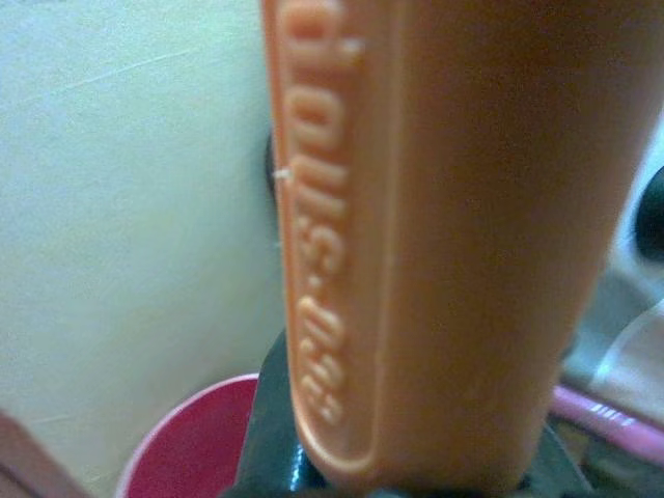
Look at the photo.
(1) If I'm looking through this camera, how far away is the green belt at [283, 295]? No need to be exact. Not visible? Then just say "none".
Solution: none
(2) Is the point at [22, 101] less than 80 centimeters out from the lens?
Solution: Yes.
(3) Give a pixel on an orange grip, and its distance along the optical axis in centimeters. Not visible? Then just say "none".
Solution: [436, 238], 5 centimeters
